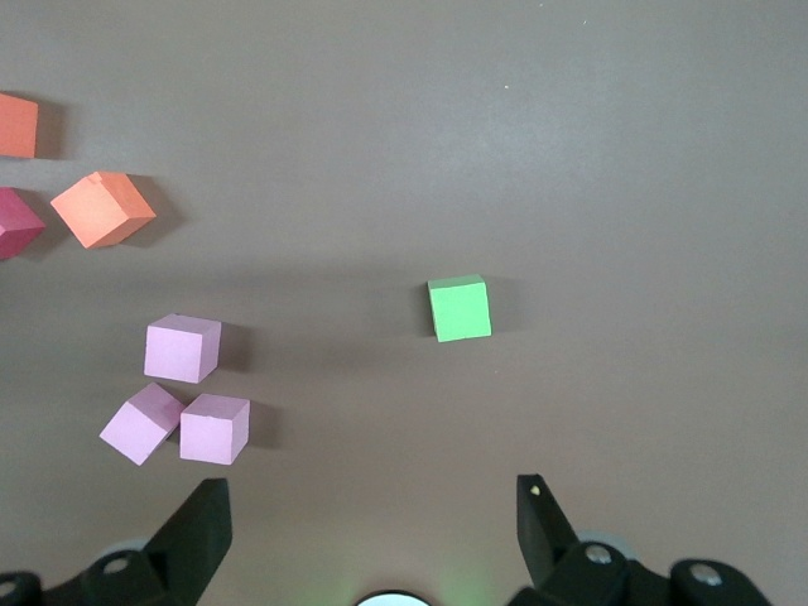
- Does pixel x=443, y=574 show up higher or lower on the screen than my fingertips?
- In the picture, pixel x=443, y=574 appears lower than the fingertips.
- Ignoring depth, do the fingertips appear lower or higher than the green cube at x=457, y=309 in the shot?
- The fingertips are lower in the shot.
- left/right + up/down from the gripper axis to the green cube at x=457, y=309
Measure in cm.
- Slide 6.9 centimeters to the right and 1.2 centimeters up.
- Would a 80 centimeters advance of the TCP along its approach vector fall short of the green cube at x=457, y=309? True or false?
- false
